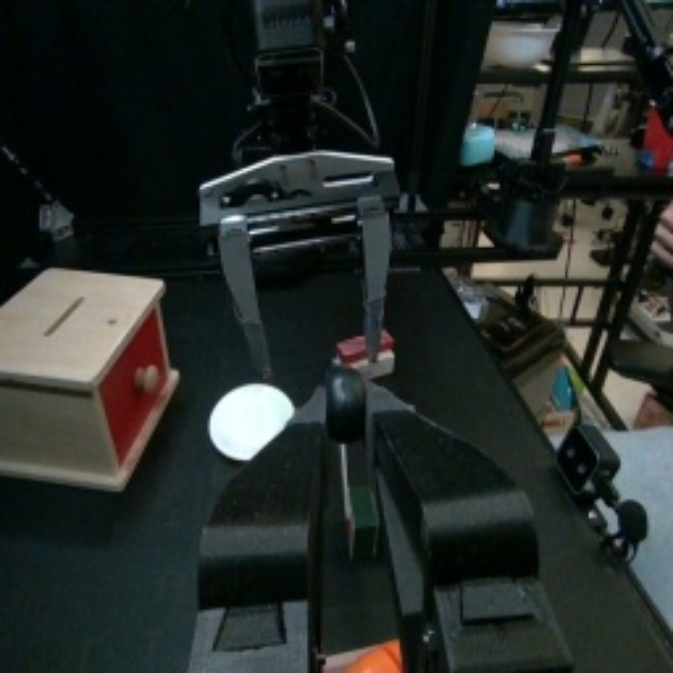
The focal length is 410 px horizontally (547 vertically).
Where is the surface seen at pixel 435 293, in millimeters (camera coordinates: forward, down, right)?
(715, -61, 184)

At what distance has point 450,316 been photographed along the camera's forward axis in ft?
2.178

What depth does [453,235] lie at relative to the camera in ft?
3.264

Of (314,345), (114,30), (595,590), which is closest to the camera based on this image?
(595,590)

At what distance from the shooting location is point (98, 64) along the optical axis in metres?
0.706

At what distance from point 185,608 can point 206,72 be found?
67.6cm

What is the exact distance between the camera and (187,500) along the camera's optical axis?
40.8 centimetres

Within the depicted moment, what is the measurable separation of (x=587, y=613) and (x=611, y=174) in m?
1.052

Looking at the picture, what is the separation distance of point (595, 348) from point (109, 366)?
201.3 cm

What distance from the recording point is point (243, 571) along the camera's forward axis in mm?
71

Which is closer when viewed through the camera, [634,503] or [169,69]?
[634,503]

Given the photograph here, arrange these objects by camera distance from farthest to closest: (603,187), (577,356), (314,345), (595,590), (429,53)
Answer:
(577,356) → (603,187) → (429,53) → (314,345) → (595,590)

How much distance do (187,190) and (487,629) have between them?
2.812 ft

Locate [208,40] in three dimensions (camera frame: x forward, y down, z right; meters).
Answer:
(0.719, -0.397, -0.214)

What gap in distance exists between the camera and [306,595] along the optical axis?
72mm

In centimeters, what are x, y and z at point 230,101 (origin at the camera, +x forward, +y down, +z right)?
(76.6, -33.7, -18.8)

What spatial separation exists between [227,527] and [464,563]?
0.042 m

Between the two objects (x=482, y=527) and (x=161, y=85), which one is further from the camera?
(x=161, y=85)

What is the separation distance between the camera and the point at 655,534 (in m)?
0.555

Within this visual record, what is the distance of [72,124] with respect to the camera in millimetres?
737

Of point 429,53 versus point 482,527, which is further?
point 429,53

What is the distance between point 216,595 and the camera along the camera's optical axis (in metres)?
0.071

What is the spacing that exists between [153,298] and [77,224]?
48.4 cm
